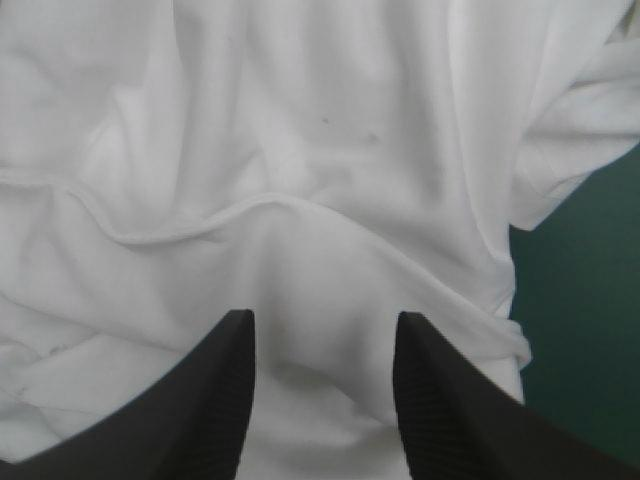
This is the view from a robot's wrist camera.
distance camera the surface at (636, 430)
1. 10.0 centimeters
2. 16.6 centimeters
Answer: 2
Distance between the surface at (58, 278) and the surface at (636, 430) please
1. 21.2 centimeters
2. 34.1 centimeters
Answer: 1
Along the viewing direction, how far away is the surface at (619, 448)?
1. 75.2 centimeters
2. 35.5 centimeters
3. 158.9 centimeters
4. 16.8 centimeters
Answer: 4
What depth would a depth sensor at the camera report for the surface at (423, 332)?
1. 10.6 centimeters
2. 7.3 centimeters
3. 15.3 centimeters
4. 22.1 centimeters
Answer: 1
